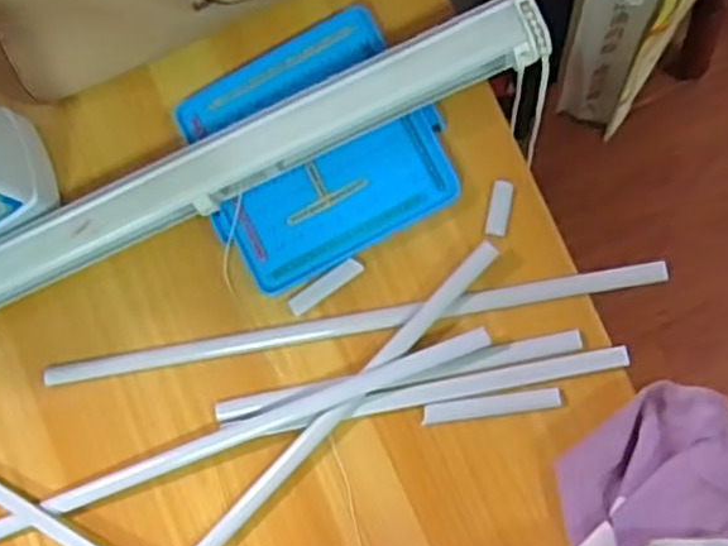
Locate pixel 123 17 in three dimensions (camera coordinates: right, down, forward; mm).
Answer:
(-156, -164, 537)

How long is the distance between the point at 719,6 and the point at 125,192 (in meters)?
0.969

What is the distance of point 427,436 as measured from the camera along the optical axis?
52.0 cm

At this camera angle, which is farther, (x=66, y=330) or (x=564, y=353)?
(x=66, y=330)

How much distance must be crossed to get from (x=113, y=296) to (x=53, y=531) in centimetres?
16.5

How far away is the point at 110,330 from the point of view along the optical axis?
0.561 m

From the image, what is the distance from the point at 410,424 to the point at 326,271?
115mm

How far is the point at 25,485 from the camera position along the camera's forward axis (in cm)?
54.7

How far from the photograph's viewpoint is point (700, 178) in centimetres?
122.2

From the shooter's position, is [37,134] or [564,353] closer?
[564,353]

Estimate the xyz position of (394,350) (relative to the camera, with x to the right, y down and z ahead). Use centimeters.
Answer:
(2.0, 5.1, 52.2)

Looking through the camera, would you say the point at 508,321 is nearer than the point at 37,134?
Yes

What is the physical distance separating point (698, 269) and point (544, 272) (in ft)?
2.632

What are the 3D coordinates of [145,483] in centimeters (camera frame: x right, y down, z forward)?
(-14.8, 14.3, 54.0)

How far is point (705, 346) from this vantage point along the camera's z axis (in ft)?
4.052

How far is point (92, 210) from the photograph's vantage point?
0.527 meters

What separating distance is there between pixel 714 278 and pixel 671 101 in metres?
0.267

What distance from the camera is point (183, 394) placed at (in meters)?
0.545

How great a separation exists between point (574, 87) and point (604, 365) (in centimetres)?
36.2

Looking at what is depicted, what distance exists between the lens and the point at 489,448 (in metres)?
0.514

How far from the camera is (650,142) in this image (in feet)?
3.997
